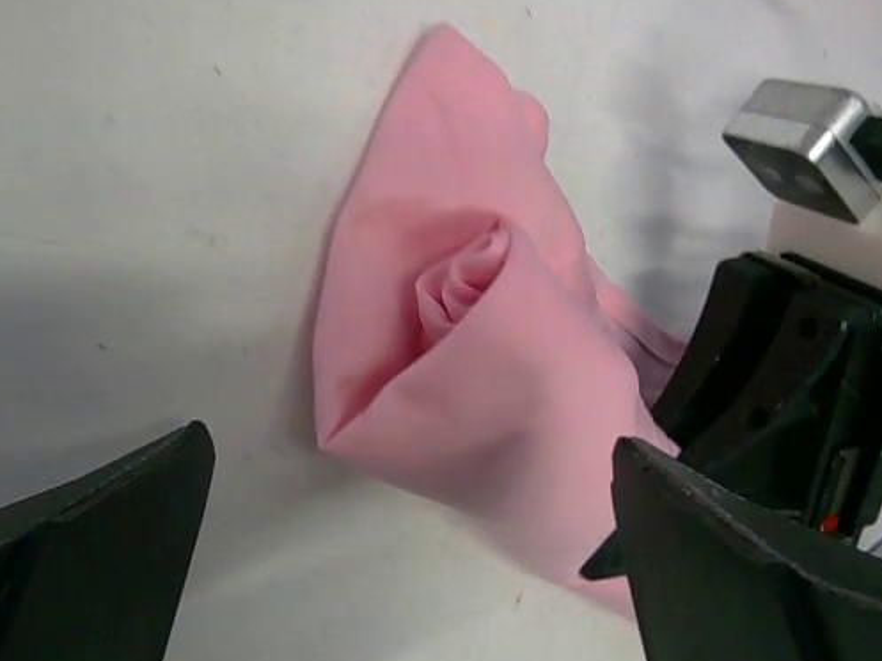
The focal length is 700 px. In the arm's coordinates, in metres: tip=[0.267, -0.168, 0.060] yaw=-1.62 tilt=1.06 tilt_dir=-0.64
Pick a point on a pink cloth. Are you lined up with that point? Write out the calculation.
Pink cloth: pixel (485, 368)
Spot straight below the gripper: (313, 427)
Offset right in the image ≈ 0.031 m
Offset up in the image ≈ 0.015 m
Image right, in the arm's axes = (cos(yaw), sin(yaw)) = (cos(-1.62), sin(-1.62)) = (-0.049, -0.999)
Image up, in the arm's axes = (-sin(yaw), cos(yaw)) = (0.999, -0.049)
Move = offset right * image right + offset up * image up = 0.031 * (-0.049, -0.999) + 0.015 * (0.999, -0.049) = (0.013, -0.032) m
Target = tip + move = (0.267, -0.168) + (0.013, -0.032) = (0.280, -0.200) m
Length of the move = sqrt(0.013^2 + (-0.032)^2) = 0.035 m
Lined up (within 0.02 m)? 0.035 >= 0.02, so no
